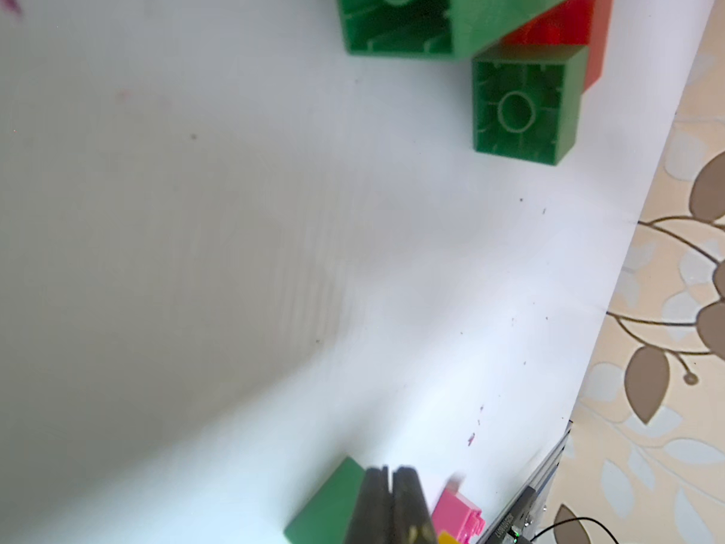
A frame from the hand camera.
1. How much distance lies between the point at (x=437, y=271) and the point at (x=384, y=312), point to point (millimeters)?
About 31 mm.
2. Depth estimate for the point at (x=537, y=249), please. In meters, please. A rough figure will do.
About 0.24 m.
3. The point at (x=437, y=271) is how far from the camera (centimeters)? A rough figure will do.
About 16 cm.
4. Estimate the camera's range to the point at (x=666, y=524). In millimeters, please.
About 560 mm.
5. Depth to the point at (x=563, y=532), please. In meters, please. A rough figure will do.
About 0.65 m.
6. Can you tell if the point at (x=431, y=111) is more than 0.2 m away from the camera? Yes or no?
No.
